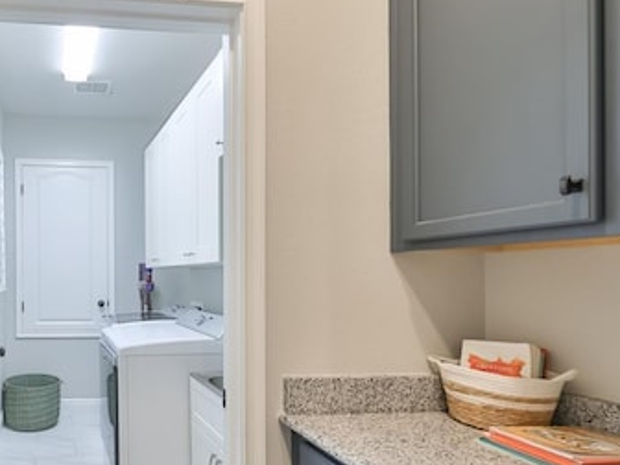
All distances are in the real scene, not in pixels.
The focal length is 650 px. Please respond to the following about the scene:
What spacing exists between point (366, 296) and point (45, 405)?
3902mm

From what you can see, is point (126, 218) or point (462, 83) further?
point (126, 218)

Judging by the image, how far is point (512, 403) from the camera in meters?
1.59

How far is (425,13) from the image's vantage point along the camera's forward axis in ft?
5.72

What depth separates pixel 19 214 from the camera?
5.36m

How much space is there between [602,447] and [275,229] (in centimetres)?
88

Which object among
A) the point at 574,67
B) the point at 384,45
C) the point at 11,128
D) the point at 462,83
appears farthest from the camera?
the point at 11,128

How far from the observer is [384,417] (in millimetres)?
1740

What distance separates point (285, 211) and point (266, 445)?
2.07ft

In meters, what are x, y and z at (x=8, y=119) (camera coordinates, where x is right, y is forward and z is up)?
(-2.64, 5.37, 1.00)

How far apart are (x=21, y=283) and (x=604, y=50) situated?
516 cm

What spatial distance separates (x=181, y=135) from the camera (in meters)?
3.64

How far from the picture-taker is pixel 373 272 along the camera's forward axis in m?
1.84

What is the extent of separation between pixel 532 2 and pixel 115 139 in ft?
16.0

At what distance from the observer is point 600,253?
5.18 feet

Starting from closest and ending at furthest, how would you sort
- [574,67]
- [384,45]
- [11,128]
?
[574,67] → [384,45] → [11,128]

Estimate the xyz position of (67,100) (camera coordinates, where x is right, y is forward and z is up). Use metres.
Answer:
(-1.96, 5.03, 1.07)

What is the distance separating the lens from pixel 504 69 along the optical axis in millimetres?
1462

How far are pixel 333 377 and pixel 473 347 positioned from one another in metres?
0.38

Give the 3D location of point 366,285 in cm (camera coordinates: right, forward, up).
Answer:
(15, 183, -15)

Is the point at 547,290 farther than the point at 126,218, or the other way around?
the point at 126,218

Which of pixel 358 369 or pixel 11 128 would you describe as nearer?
pixel 358 369

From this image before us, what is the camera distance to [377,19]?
6.15 ft
